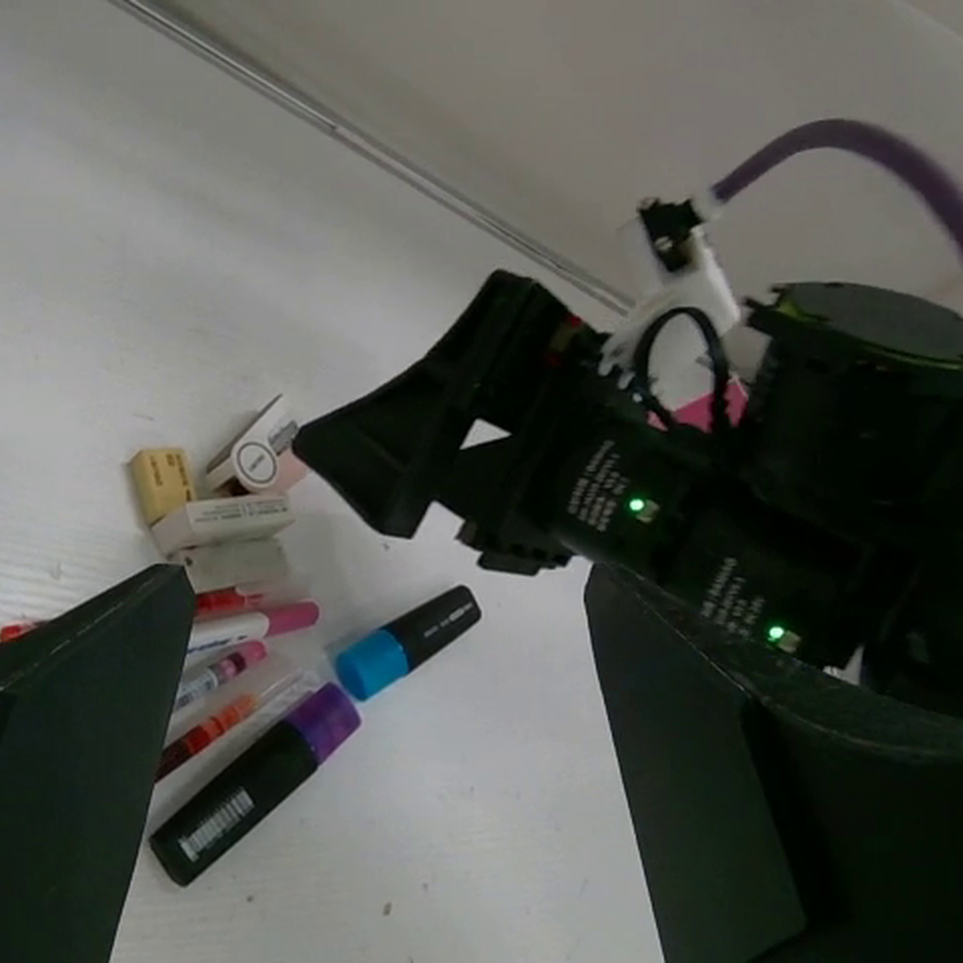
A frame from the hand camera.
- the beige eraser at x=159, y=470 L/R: left
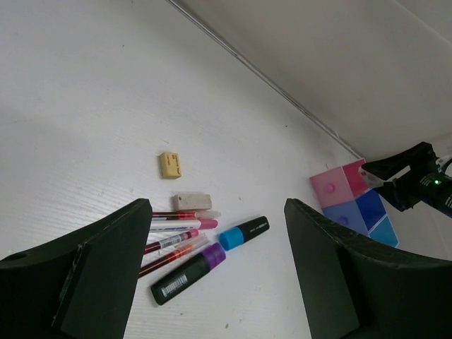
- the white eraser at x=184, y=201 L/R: left
